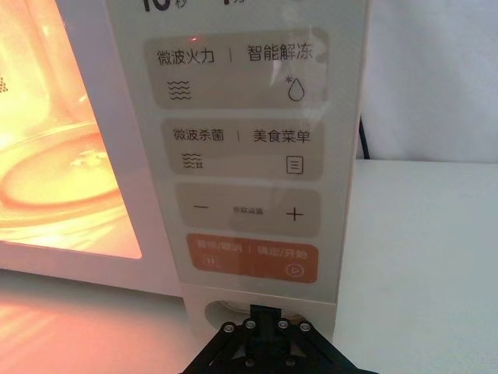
> How far is the orange-red key near (251,259) to the button near (222,310)?
4.8 centimeters
> Compare the depth of the orange-red key near (251,259) and the button near (222,310); which is closer to the camera?
the orange-red key
> Give me a length estimate for the orange-red key near (251,259).
5.9 centimeters
